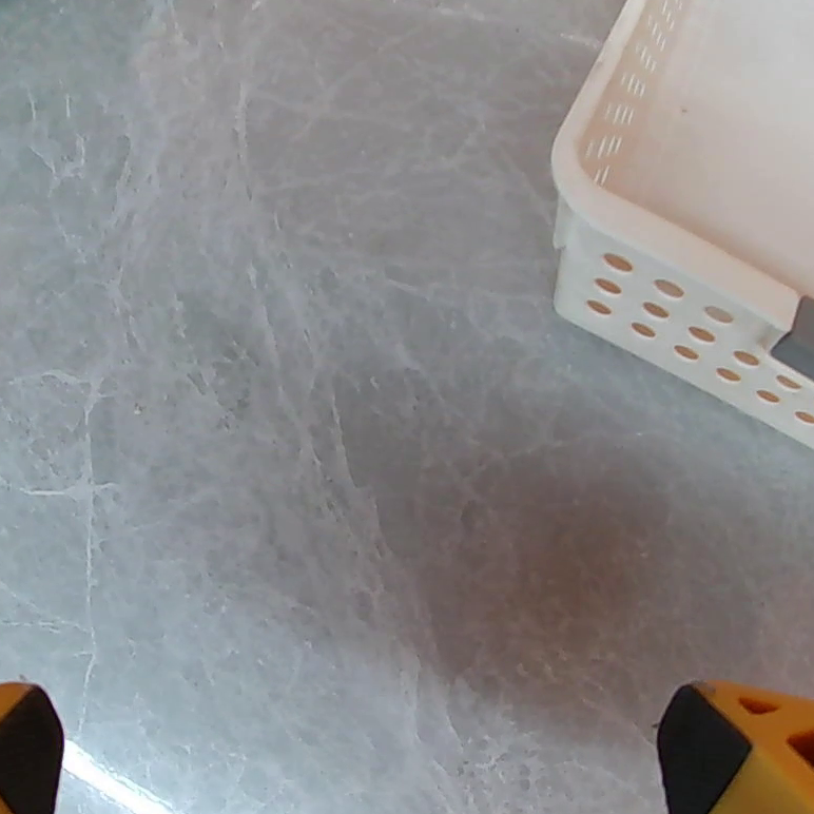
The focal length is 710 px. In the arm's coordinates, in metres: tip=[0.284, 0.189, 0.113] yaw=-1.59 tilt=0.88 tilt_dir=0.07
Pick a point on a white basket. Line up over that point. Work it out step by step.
White basket: at (676, 298)
Spot straight below the gripper: (397, 681)
Offset right in the image ~ 0.076 m
Offset up in the image ~ 0.090 m
Image right, in the arm's axes = (cos(yaw), sin(yaw)) = (cos(-1.59), sin(-1.59)) = (-0.019, -1.000)
Image up, in the arm's axes = (-sin(yaw), cos(yaw)) = (1.000, -0.019)
Move = offset right * image right + offset up * image up = 0.076 * (-0.019, -1.000) + 0.090 * (1.000, -0.019) = (0.089, -0.078) m
Goal = tip + move = (0.284, 0.189) + (0.089, -0.078) = (0.373, 0.111) m
Length of the move = sqrt(0.089**2 + (-0.078)**2) = 0.118 m
Lined up before moving (within 0.02 m)? 0.118 >= 0.02, so no
